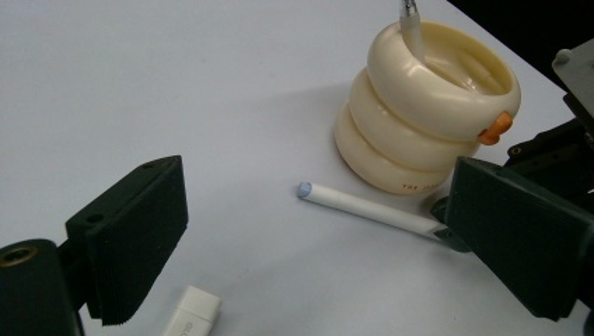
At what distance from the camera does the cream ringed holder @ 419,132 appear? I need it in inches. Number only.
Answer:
7.3
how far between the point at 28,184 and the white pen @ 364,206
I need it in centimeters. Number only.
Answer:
20.9
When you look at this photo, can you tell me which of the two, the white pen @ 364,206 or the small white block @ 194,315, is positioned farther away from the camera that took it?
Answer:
white pen
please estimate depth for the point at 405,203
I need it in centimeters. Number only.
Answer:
23.9
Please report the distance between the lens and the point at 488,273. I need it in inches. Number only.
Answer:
8.7
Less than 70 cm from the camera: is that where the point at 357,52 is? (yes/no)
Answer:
Yes.
